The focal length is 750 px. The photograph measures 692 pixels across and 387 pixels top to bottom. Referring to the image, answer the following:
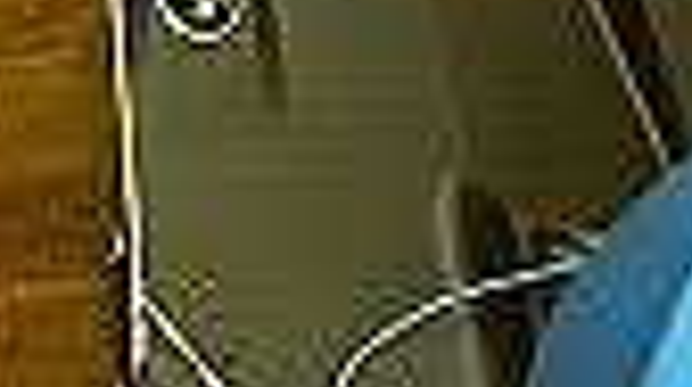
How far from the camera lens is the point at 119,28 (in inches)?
18.46

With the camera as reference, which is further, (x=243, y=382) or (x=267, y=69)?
(x=267, y=69)

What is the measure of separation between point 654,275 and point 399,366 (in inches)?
10.79

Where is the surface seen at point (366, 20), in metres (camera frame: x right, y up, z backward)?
(0.015, 0.120, -0.517)

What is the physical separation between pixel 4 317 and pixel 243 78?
1.258ft

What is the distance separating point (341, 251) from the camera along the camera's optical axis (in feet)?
1.477

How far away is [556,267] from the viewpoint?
0.462 metres

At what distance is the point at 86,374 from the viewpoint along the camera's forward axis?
71.0cm

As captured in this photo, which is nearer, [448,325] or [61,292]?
[448,325]

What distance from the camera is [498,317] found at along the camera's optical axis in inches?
17.85

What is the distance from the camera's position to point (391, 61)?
1.670ft

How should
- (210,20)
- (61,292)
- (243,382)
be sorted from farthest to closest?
(61,292) > (210,20) > (243,382)

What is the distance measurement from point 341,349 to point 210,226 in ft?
0.342

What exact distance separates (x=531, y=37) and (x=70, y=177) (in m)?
0.455

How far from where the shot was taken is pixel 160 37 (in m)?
0.474

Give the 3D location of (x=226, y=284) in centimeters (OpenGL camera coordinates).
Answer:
(-6.7, -5.1, -42.8)

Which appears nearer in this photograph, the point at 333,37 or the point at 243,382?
the point at 243,382

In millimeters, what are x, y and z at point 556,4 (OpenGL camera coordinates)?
(182, 164, -636)

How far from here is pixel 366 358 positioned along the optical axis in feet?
1.410

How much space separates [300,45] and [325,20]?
28mm

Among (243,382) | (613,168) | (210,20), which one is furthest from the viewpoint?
(613,168)

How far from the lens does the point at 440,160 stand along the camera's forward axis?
48.7cm

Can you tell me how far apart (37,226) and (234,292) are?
0.377 meters
